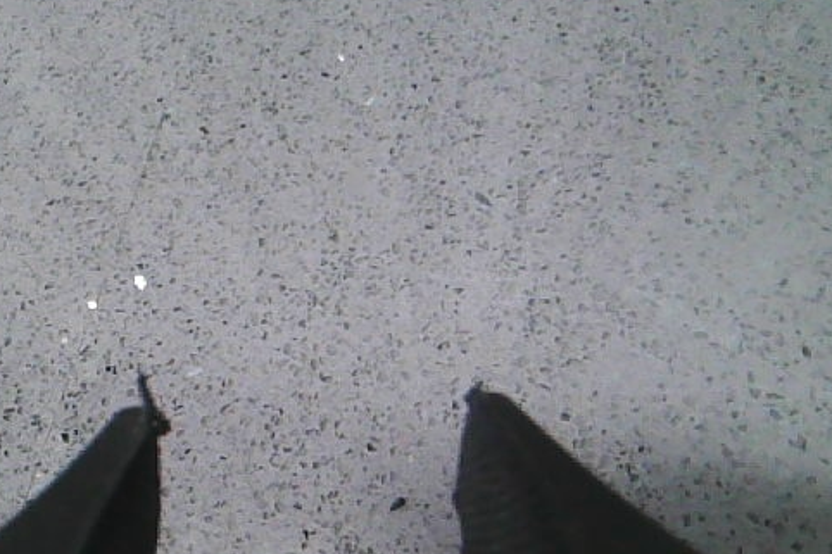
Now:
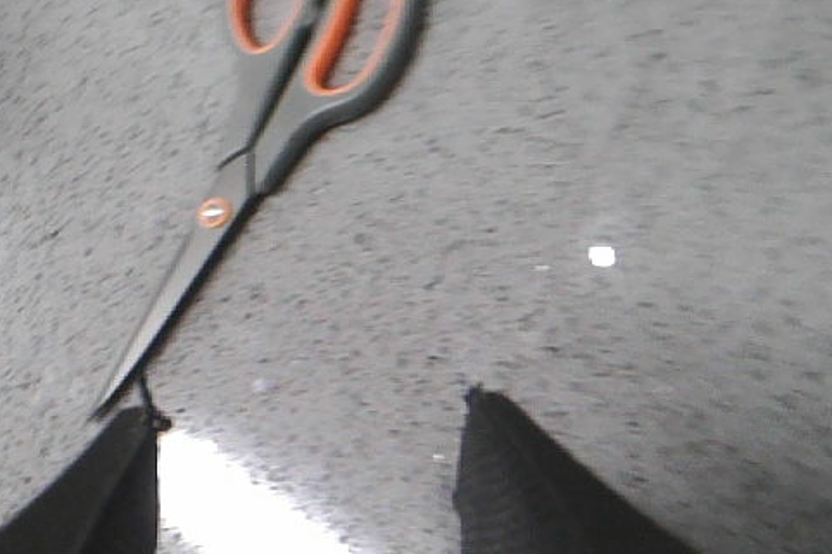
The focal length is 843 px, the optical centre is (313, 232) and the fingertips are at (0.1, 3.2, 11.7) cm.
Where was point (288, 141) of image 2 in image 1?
out of view
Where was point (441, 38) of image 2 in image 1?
out of view
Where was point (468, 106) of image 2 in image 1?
[21, 189]
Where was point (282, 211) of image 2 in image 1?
out of view
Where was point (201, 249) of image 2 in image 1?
out of view
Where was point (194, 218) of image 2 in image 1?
out of view
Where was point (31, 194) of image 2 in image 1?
out of view
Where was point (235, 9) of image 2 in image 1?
out of view
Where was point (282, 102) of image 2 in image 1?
out of view
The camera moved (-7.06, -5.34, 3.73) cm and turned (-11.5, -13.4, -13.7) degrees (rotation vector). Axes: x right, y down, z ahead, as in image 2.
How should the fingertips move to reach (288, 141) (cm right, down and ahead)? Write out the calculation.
Match in image 1: out of view, so can't triangulate
Depth by eye: about 28.5 cm
Right of the camera = (x - centre x) * depth / focal length = (288 - 313) * 28.5 / 843 = -0.8 cm
Down from the camera = (y - centre y) * depth / focal length = (141 - 232) * 28.5 / 843 = -3.1 cm
Offset = (right, down, depth) - fingertips = (-0.8, -3.1, 28.5) - (0.1, 3.2, 11.7) = (-0.9, -6.3, 16.8) cm
Is that point where the fingertips would close? no
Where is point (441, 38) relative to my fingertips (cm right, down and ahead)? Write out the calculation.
Match in image 1: out of view, so can't triangulate
Depth by eye: about 29.1 cm
Right of the camera = (x - centre x) * depth / focal length = (441 - 313) * 29.1 / 843 = 4.4 cm
Down from the camera = (y - centre y) * depth / focal length = (38 - 232) * 29.1 / 843 = -6.7 cm
Offset = (right, down, depth) - fingertips = (4.4, -6.7, 29.1) - (0.1, 3.2, 11.7) = (4.3, -9.9, 17.4) cm
Is that point where the fingertips would close? no
